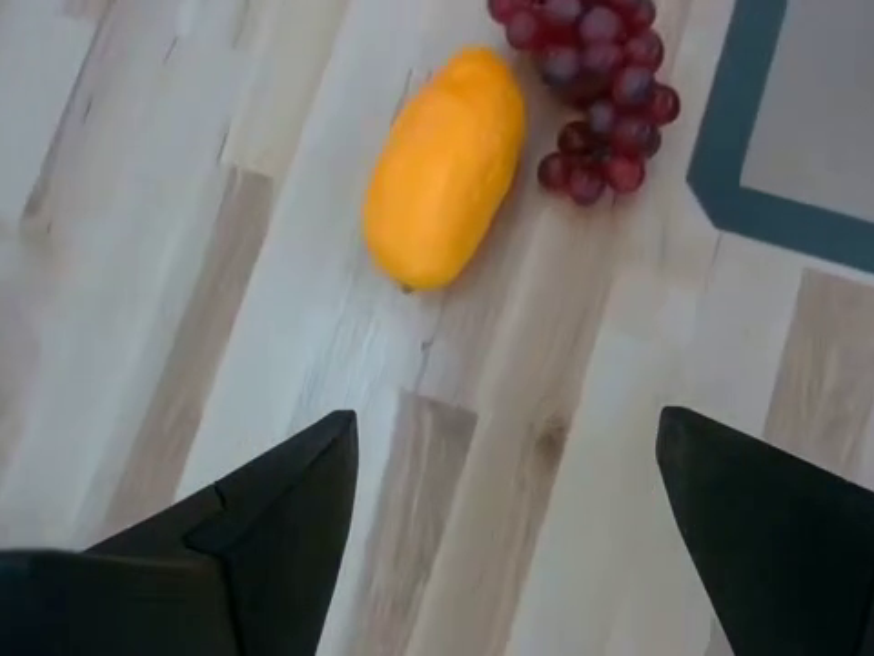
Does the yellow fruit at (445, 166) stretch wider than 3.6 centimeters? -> yes
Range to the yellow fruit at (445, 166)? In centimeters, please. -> 25.5 centimeters
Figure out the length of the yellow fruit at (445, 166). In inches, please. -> 4.3 inches
